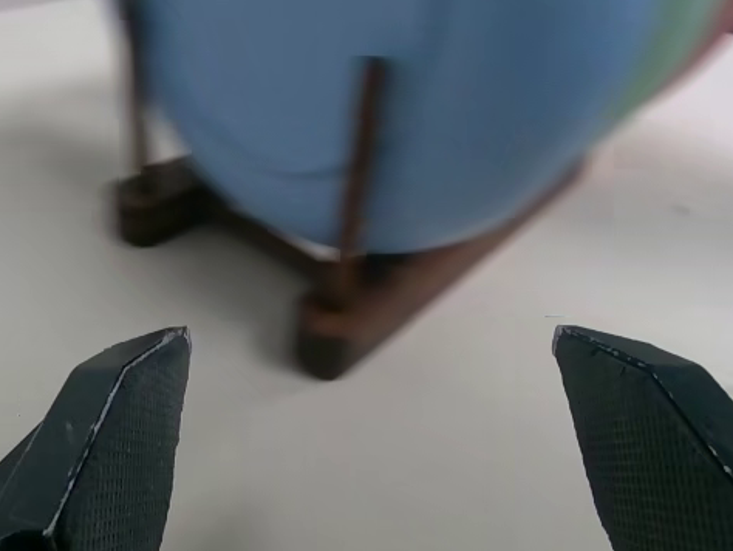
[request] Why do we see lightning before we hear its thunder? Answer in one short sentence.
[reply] Light travels much faster than sound.
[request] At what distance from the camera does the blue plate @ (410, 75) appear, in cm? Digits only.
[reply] 14.8
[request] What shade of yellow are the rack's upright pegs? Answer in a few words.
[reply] They're brown, not yellow.
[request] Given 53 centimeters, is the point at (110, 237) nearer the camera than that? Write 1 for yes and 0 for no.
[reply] 1
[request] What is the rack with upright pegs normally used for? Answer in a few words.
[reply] Holding plates upright
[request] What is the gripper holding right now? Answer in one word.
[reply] Nothing
